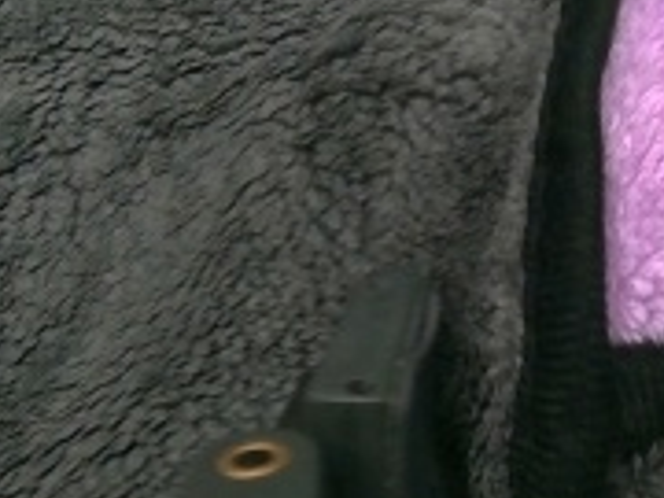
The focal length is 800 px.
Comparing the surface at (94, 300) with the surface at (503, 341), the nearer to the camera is the surface at (503, 341).
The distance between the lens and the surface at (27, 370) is 113 mm.
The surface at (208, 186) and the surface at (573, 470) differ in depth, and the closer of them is the surface at (573, 470).
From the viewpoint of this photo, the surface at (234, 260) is 116 mm away.
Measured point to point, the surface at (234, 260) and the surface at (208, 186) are 16 mm apart.
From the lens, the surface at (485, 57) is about 121 mm away.
